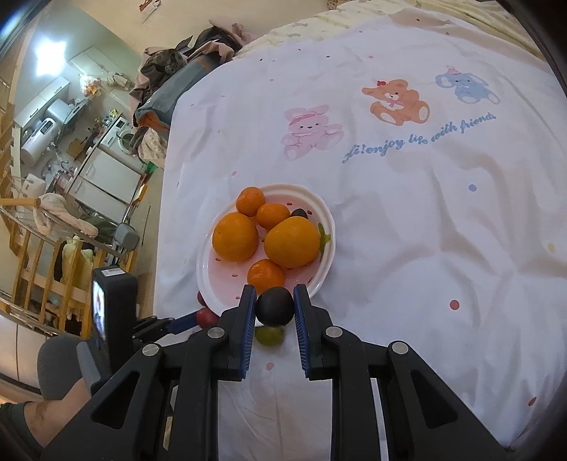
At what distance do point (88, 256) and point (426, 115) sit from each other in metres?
2.21

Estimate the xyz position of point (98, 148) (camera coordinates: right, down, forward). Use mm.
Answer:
(-2093, -1040, 1808)

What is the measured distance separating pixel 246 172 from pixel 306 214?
15.4 centimetres

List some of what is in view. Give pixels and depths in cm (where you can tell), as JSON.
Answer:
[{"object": "wooden railing", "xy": [42, 277]}, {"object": "dark plum", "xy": [274, 306], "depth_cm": 10.6}, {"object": "green fruit", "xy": [269, 335], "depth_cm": 21.6}]

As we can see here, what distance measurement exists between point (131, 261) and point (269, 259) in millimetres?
1406

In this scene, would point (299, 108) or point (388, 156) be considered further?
point (299, 108)

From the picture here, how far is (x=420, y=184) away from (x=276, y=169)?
0.22m

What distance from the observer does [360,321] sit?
19.0 cm

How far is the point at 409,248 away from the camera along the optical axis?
19.3 cm

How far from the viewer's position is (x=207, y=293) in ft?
0.90

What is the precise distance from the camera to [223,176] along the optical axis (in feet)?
1.30

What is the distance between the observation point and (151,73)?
59.6 centimetres

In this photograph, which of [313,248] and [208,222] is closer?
[313,248]

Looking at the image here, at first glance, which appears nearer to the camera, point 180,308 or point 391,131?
point 391,131

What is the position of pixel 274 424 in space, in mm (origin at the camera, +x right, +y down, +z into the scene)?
(-1, 197, 166)

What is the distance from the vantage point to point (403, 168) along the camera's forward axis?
22.7cm

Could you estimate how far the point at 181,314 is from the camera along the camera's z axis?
300mm

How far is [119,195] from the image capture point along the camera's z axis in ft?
6.74
